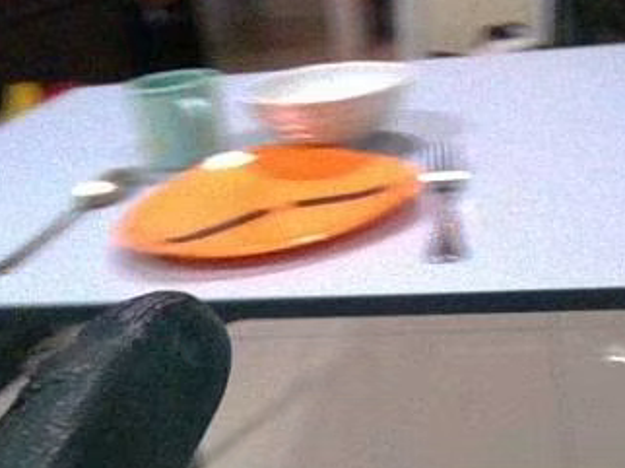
Find the spoon. Give the pixel, then the depth in centimetres. x=49, y=224, 65.3 cm
At what distance from the camera does the fork appear in centimetres? 59.9 cm.
From where this photo was taken, how far away is the mug in centimetres? Its depth is about 71.3 cm.
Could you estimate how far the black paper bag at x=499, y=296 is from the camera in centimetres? I don't see any black paper bag in this image.
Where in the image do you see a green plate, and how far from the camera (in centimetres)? This photo doesn't show any green plate.
